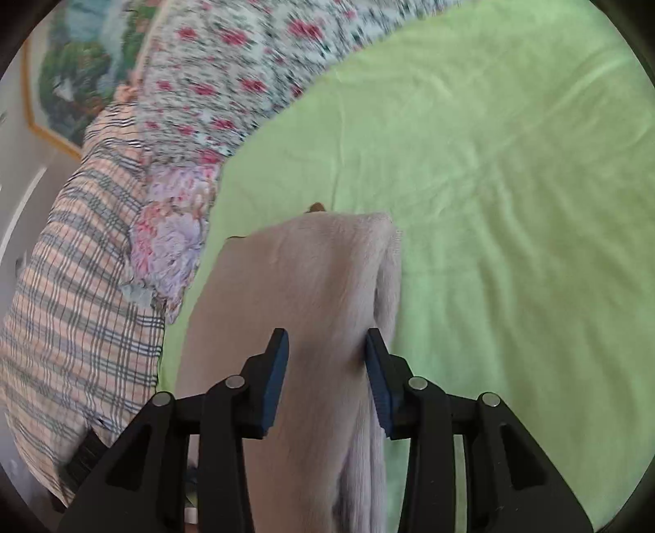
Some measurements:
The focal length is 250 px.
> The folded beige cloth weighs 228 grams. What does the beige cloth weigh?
The beige cloth weighs 228 grams.
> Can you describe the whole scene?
A black two-fingered gripper is held over a folded beige cloth lying on a light green sheet. Beside it are floral and plaid fabrics. A framed picture of a landscape hangs in the upper left corner.
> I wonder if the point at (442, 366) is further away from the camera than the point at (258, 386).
yes
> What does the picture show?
It shows a black gripper reaching toward a folded beige cloth on a green sheet, with patterned fabrics nearby.
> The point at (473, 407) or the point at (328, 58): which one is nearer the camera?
the point at (473, 407)
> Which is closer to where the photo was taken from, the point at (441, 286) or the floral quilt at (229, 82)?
the point at (441, 286)
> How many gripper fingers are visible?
Two gripper fingers are visible.
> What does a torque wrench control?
How tightly a fastener is turned
